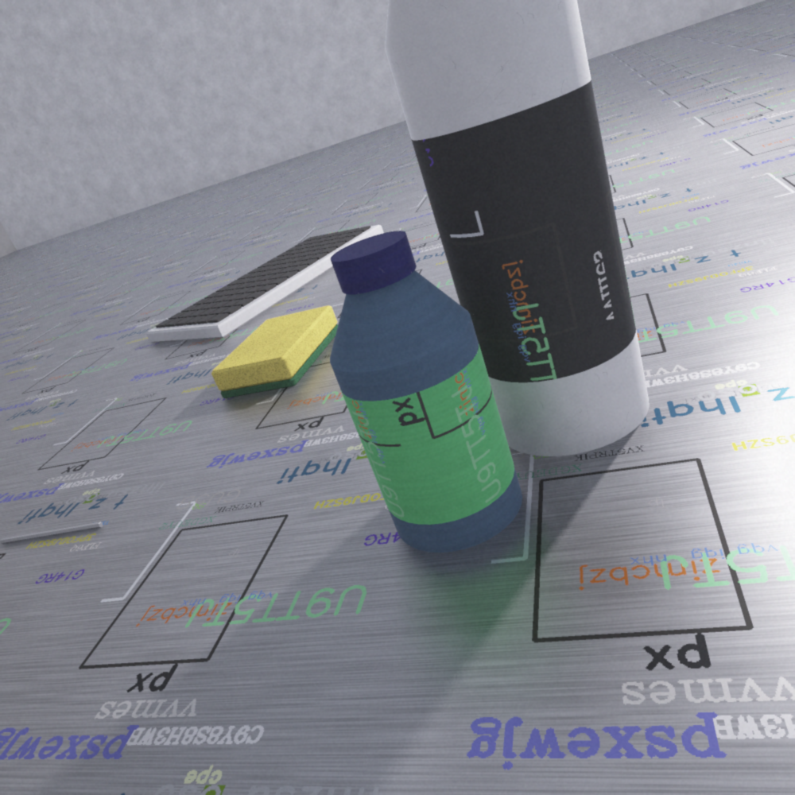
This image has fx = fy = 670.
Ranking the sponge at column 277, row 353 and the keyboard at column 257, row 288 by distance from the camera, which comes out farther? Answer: The keyboard.
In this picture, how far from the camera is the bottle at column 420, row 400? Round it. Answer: Approx. 10 inches.
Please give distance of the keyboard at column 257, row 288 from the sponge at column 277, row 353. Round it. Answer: Approx. 11 inches.
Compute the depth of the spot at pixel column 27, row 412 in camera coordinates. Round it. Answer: Approx. 26 inches.
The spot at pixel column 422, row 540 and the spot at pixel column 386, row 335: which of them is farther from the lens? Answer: The spot at pixel column 422, row 540.
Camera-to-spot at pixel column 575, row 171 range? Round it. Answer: Approx. 10 inches.
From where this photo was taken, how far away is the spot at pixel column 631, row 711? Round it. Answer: Approx. 8 inches.
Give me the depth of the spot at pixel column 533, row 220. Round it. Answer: Approx. 10 inches.
